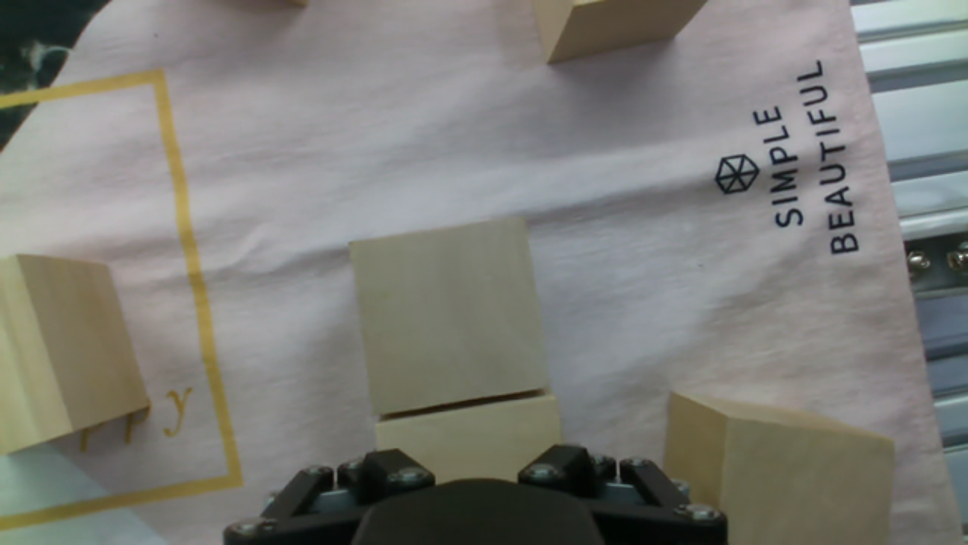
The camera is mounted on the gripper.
Q: Suppose a pointer is wrongly resting on the block near (x=71, y=386) instead of the cube near (x=445, y=279). To fix it, should it slide right or left in the picture?
A: Right.
Q: A tool is carried from the cube near (x=445, y=279) straight over to the block near (x=71, y=386). Does it head right or left in the picture?
A: Left.
Q: If you index the photo as a matrix with rows counted from the top, does the block near (x=71, y=386) sit in a later row than the cube near (x=445, y=279)?
A: Yes.
